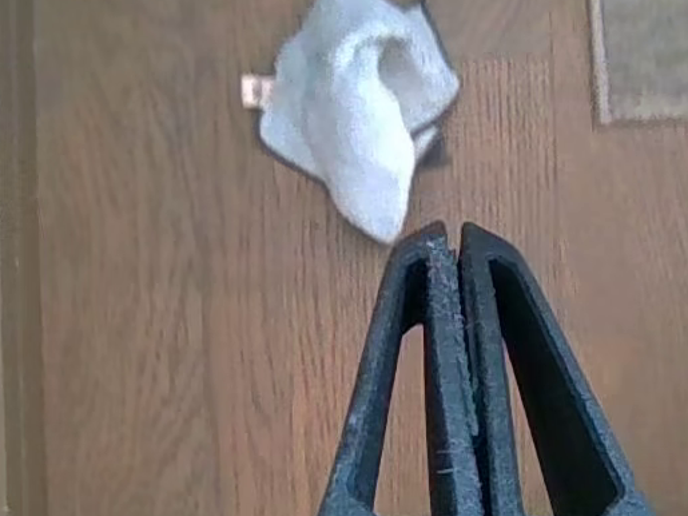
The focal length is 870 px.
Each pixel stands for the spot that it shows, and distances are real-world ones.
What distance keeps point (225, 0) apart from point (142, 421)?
304mm

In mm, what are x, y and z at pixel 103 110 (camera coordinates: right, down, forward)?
(-170, -104, 631)

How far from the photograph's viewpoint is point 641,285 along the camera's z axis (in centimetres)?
60.5

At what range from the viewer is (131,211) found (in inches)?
24.65

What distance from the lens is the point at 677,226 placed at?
60.5cm

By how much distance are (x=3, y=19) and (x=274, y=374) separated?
301mm

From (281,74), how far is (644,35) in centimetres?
25.3

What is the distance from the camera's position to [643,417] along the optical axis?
59.9cm

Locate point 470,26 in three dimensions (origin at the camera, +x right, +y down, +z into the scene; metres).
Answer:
(0.089, -0.162, 0.620)

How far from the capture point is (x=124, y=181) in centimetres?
62.8

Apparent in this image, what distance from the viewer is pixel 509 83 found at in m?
0.617

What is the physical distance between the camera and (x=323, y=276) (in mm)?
618

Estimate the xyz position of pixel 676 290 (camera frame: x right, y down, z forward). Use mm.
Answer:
(233, 24, 603)

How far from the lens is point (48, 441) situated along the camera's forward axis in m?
0.619

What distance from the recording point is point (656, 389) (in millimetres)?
600

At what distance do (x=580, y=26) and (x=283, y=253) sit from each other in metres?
0.262

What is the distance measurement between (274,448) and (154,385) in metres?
0.096

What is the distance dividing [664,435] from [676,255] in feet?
0.413
